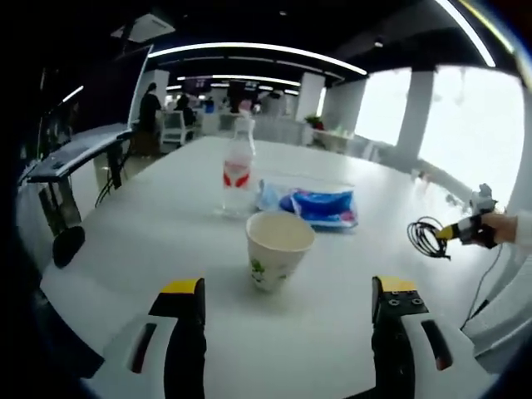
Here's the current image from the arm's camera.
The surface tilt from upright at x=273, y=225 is 14°.
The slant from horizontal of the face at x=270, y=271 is 87°.
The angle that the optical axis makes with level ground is 28°.
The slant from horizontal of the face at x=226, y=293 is 0°.
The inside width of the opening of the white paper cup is 0.06 m.
